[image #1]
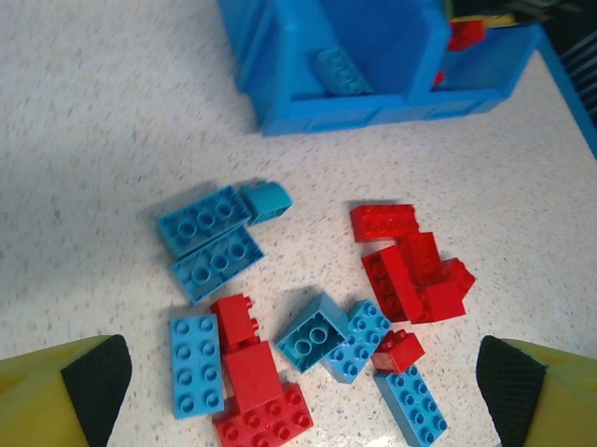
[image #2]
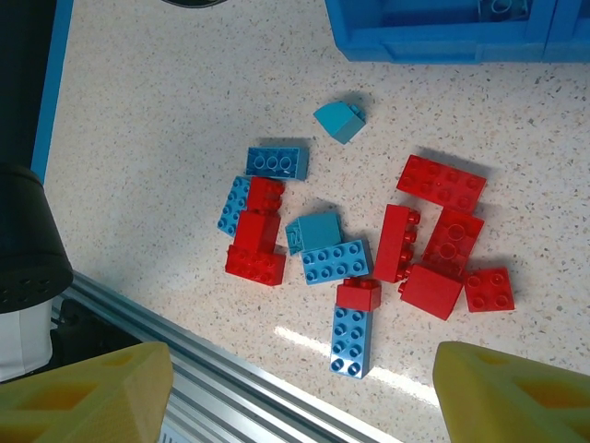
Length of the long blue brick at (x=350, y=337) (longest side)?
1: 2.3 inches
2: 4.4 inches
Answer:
1
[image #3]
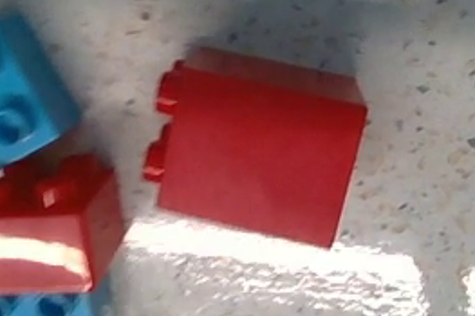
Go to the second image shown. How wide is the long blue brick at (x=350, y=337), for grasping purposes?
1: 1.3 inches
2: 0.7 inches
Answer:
1
